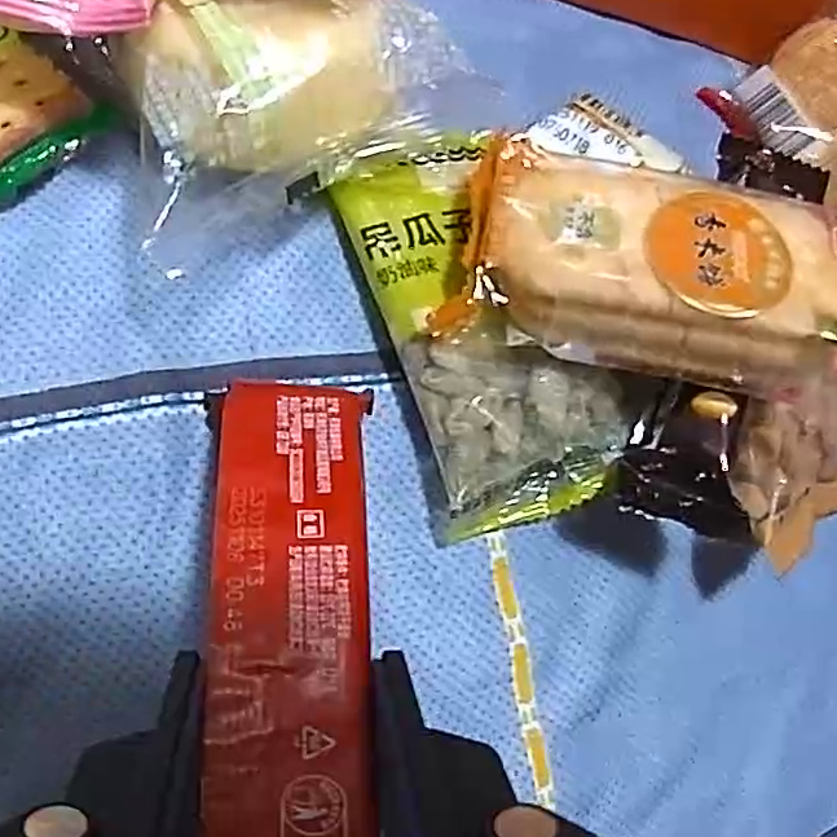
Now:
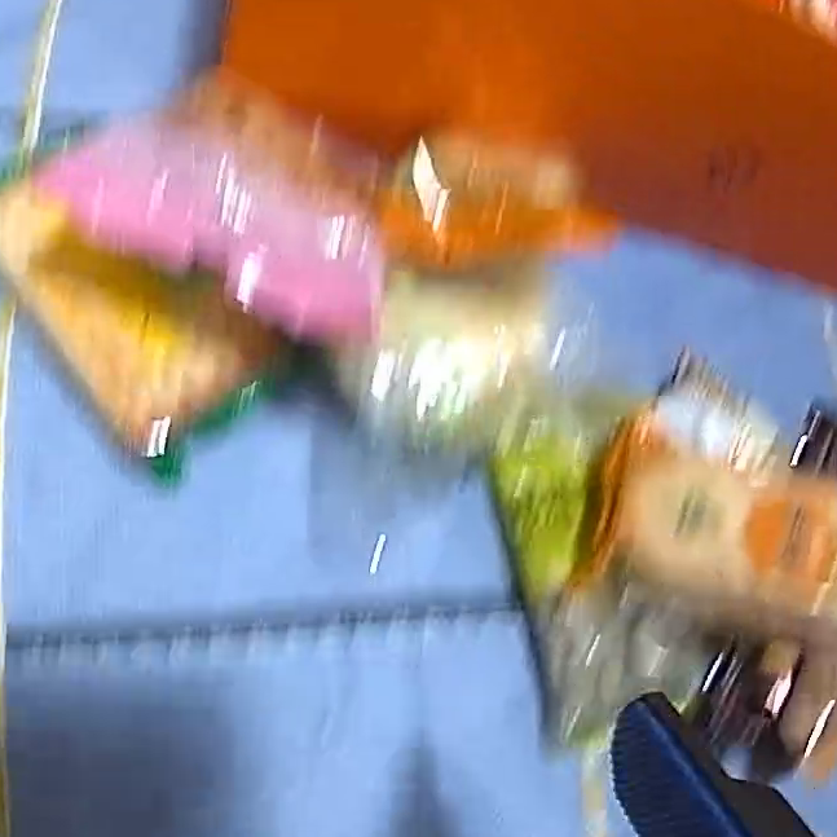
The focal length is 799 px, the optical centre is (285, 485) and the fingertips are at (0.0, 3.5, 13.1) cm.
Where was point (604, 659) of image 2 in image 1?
[496, 414]
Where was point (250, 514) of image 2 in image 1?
[56, 282]
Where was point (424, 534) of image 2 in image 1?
[265, 288]
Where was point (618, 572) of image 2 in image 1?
[500, 310]
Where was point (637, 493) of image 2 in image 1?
[509, 207]
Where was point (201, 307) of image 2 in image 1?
out of view
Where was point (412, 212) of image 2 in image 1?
out of view
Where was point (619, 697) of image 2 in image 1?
[520, 460]
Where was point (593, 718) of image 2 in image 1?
[491, 488]
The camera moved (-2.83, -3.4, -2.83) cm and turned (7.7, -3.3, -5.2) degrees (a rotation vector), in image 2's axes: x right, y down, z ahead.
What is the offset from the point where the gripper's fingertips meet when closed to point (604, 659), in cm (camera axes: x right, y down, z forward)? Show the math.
In image 1: (496, 414)
Lens distortion: too large to triangulate
Estimated depth ≈ 19.1 cm
Right of the camera ≈ 8.2 cm
Down from the camera ≈ 4.5 cm
From the fingertips = (right, down, depth) − fingertips = (8.2, 4.5, 19.1) − (0.0, 3.5, 13.1) = (8.2, 1.0, 6.0) cm
Between the fingers? no
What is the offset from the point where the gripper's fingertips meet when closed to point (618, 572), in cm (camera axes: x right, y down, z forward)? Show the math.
In image 1: (500, 310)
Lens distortion: too large to triangulate
Estimated depth ≈ 18.9 cm
Right of the camera ≈ 8.4 cm
Down from the camera ≈ 2.2 cm
From the fingertips = (right, down, depth) − fingertips = (8.4, 2.2, 18.9) − (0.0, 3.5, 13.1) = (8.4, -1.3, 5.8) cm
Between the fingers? no
